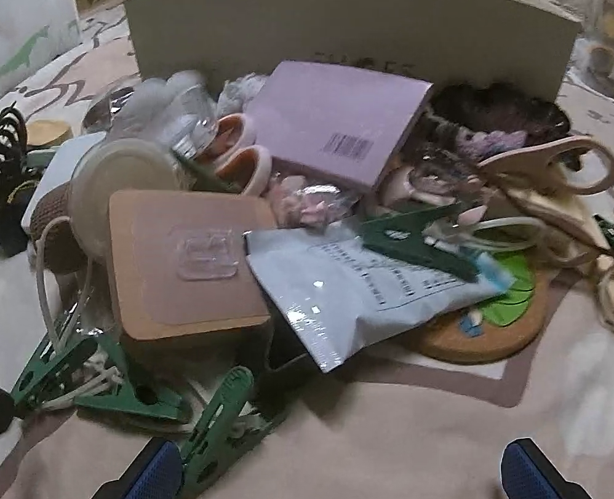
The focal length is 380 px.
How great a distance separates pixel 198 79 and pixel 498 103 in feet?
0.621

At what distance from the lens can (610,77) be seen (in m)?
0.378

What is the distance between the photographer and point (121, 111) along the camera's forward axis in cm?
22.4

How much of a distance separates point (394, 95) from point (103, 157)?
0.129 meters

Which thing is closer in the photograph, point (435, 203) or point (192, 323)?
point (192, 323)

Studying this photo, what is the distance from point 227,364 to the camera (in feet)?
0.449

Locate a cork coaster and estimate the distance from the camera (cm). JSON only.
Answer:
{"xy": [487, 333], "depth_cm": 13.7}

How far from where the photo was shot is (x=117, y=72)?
41.9 cm

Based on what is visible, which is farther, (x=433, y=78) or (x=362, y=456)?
(x=433, y=78)

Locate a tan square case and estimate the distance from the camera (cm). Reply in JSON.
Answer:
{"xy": [186, 272], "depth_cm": 12.9}

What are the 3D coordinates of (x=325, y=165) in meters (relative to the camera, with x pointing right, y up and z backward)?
(0.008, 0.039, -0.170)

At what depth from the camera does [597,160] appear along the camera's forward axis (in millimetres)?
248

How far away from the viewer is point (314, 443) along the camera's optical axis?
116 millimetres

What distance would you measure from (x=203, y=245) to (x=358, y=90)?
0.352 ft

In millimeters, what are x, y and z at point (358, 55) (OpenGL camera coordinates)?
(28, 122, -212)

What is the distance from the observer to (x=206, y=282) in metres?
0.131

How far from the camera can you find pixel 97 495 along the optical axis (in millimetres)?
67

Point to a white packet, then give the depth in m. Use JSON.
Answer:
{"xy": [364, 291], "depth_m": 0.132}

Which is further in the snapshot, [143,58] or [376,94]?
[143,58]

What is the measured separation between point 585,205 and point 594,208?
0.053ft
